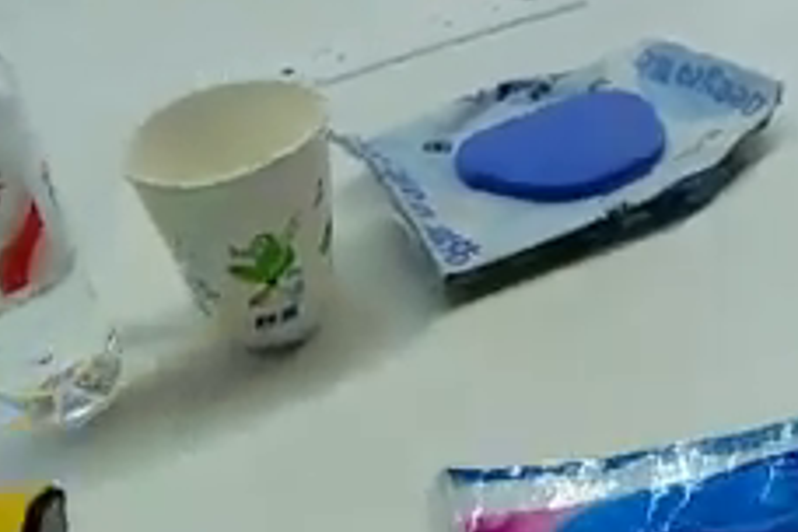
Operator: If you convert top-origin pixel y to y-up coordinates using y' = height - y, which has the larger y', the paper cup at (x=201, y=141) or the blue tissue packet at (x=481, y=243)?
Robot: The paper cup
Operator: Pulling a string tight with the paper cup as the anchor and the blue tissue packet at (x=481, y=243) as the far end, which way does it stretch in the image, right or left?
Robot: Right
Operator: To separate the paper cup from the blue tissue packet at (x=481, y=243) by inserting the gripper between them, on which side of the paper cup does it enter in the image, right or left?
Robot: Right
